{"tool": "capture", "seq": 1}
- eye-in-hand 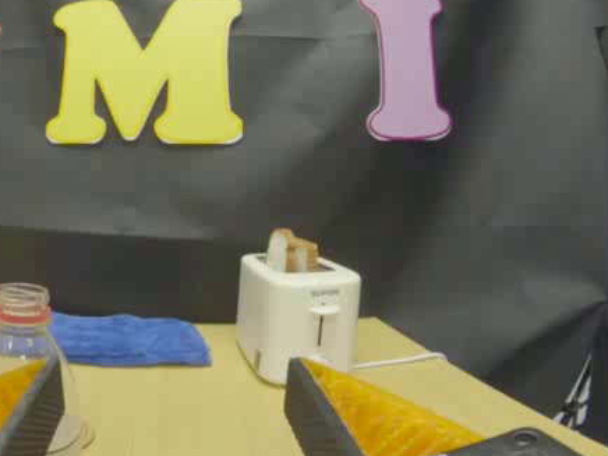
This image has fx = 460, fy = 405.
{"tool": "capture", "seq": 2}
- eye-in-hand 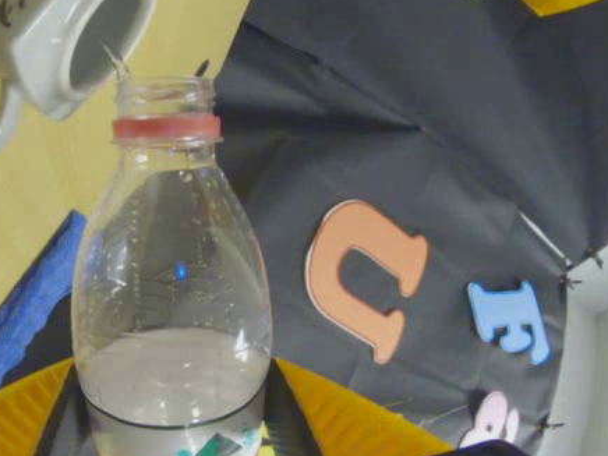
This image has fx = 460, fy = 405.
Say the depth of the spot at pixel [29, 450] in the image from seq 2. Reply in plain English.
7.9 cm from the camera.

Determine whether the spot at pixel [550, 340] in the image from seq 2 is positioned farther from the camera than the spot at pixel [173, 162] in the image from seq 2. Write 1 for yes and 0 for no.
1

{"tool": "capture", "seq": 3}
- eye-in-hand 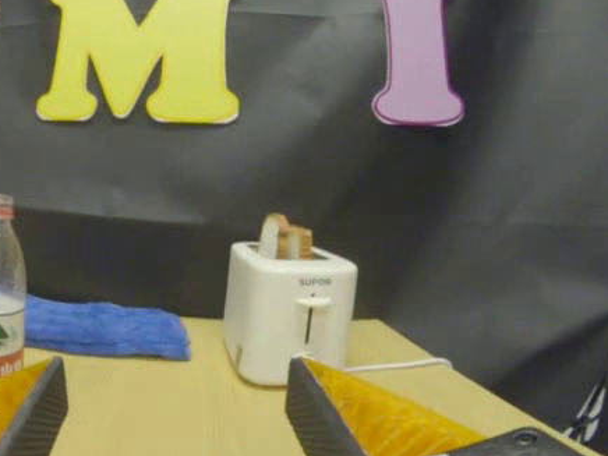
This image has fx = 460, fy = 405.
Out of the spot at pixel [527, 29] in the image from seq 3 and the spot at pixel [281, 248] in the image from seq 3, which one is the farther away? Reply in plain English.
That would be the spot at pixel [527, 29] in the image from seq 3.

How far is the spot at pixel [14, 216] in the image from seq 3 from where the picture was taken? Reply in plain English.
65.9 cm.

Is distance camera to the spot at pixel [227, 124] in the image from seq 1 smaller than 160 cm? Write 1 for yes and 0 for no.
1

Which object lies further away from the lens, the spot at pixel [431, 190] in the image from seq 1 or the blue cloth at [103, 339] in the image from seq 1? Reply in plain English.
Probably the spot at pixel [431, 190] in the image from seq 1.

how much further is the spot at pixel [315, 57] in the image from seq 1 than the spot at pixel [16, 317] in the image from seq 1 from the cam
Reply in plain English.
The spot at pixel [315, 57] in the image from seq 1 is farther by 55.0 cm.

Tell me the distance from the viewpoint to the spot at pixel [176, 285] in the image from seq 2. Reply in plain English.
Close to 10.8 cm.

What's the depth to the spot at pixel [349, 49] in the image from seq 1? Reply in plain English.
75.2 cm or so.

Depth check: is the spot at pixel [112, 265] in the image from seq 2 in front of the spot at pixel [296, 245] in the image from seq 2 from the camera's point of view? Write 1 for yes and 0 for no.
1

